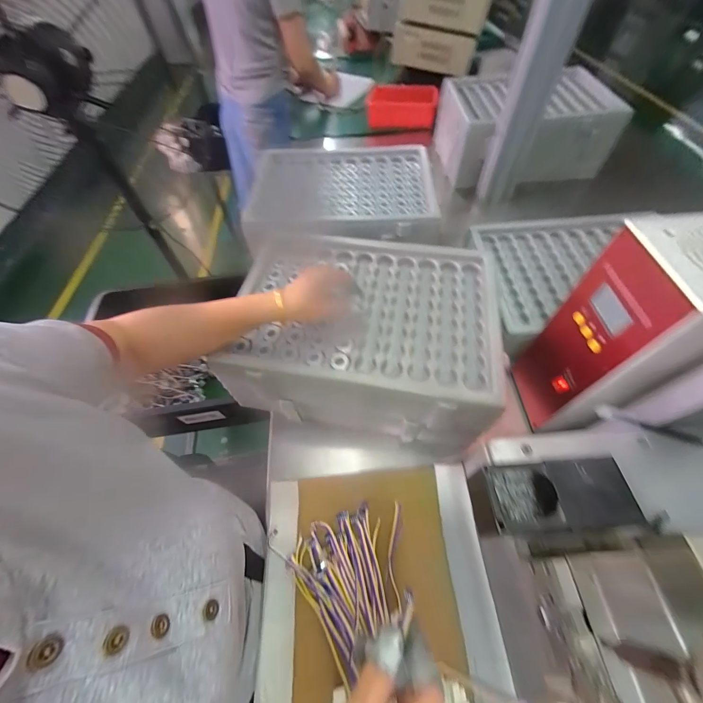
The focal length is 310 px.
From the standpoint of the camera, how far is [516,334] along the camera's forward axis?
1.665 feet

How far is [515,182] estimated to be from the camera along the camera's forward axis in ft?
2.86

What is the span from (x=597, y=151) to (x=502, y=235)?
47.2 cm

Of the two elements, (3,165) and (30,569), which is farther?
(3,165)

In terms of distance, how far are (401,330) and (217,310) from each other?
0.826 ft

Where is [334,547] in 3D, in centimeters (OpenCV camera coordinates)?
(-2.0, 23.9, 37.4)

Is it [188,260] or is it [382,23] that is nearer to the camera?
[188,260]

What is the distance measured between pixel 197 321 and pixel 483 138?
2.812 ft

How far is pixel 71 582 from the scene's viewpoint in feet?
0.54

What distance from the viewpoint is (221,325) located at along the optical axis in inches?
15.36

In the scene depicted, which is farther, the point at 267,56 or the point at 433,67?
the point at 433,67

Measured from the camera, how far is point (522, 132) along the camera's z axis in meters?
0.75

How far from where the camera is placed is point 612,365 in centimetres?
33.8

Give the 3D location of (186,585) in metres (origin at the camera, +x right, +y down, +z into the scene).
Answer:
(-0.112, 0.159, 0.208)

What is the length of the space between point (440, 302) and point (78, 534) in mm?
461

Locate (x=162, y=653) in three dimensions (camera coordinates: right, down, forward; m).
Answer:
(-0.112, 0.179, 0.182)

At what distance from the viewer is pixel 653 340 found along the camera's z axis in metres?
0.28

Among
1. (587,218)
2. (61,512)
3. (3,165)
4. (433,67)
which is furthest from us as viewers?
(433,67)

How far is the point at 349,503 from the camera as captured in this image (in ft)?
1.33

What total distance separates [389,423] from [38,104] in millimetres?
1018

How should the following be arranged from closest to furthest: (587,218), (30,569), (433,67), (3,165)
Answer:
(30,569) → (587,218) → (3,165) → (433,67)

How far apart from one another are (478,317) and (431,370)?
0.413ft

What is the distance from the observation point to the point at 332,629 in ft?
1.07
